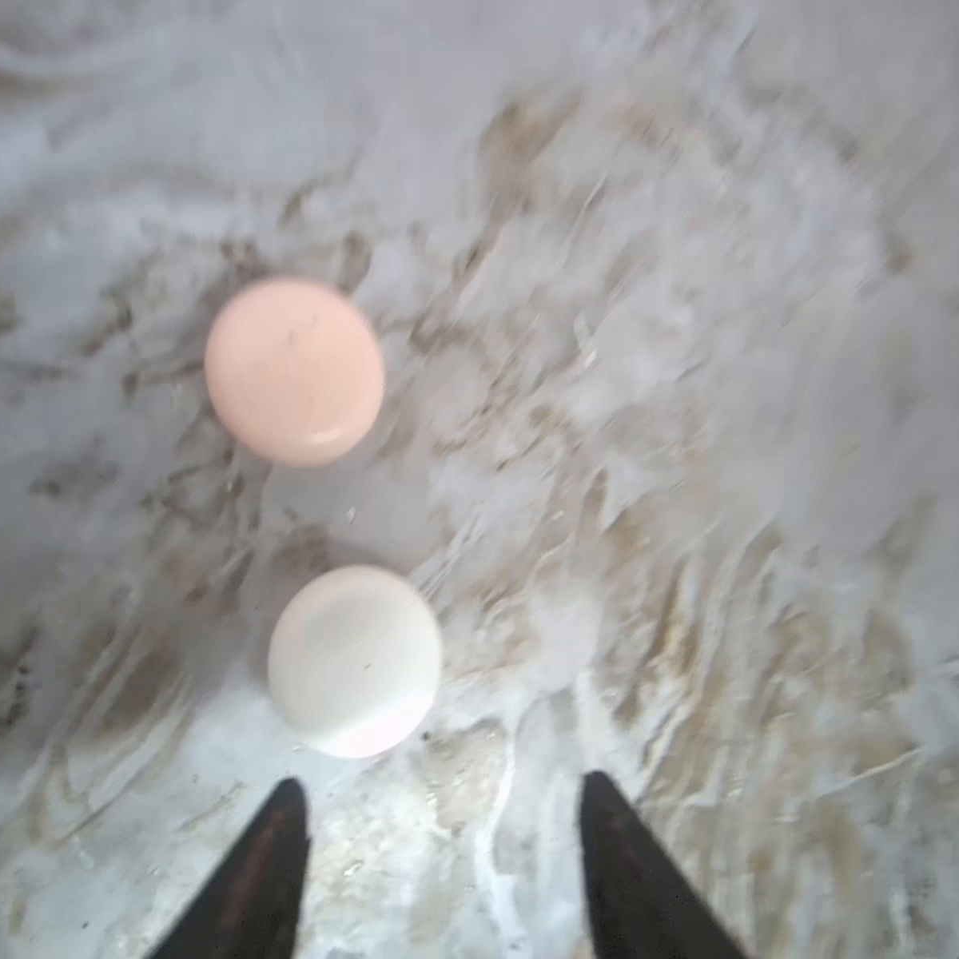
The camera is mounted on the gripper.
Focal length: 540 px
The sideways and vertical offset from the gripper's axis to the pink case @ <293, 373> is 4 cm to the left and 5 cm up.
With respect to the fingers, the white case @ <357, 661> is located on the left.
The gripper's remaining advance to be level with the pink case @ <293, 373> is 9 cm.
